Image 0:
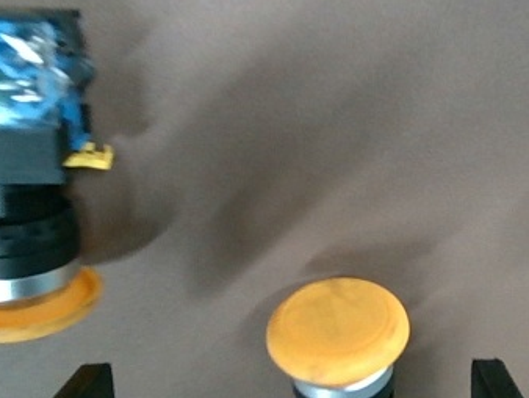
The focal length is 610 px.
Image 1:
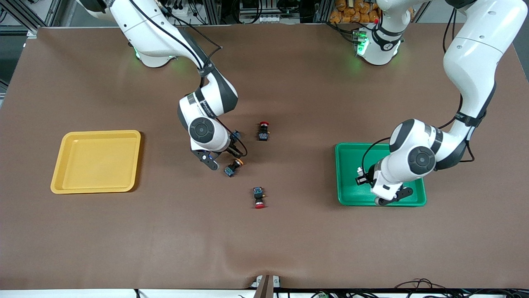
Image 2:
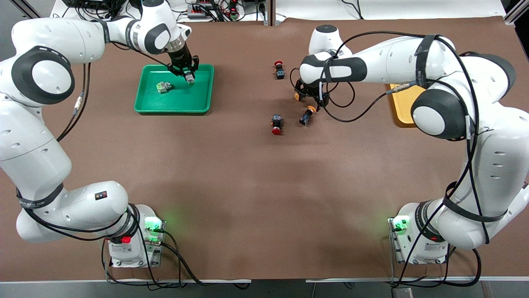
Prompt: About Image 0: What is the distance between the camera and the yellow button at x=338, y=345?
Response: 0.159 metres.

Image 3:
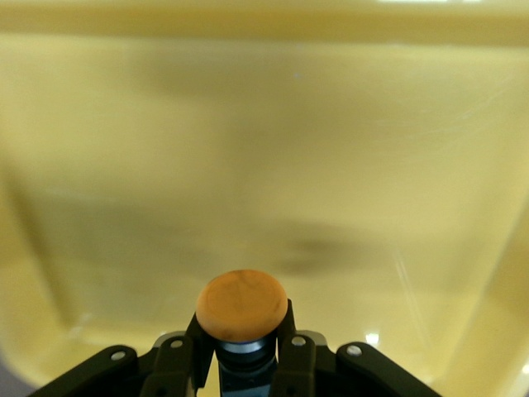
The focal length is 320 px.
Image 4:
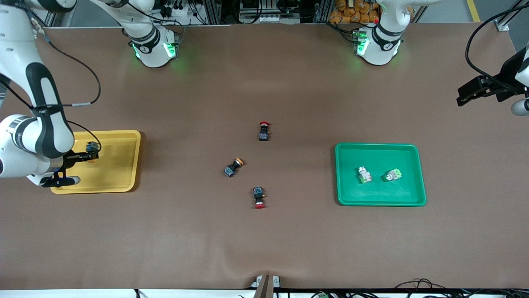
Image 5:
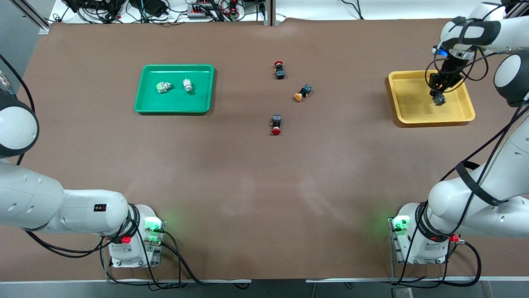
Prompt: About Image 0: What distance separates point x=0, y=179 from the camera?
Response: 0.144 metres.

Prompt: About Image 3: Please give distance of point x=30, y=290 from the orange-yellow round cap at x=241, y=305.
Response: 0.173 metres.

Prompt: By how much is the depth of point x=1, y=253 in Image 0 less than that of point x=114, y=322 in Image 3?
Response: 0.089 metres.

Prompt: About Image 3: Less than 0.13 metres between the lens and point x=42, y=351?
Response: No.

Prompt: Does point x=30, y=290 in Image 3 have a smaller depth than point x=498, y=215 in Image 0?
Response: No.

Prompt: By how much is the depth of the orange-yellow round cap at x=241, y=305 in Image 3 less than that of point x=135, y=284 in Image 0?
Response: 0.057 metres.

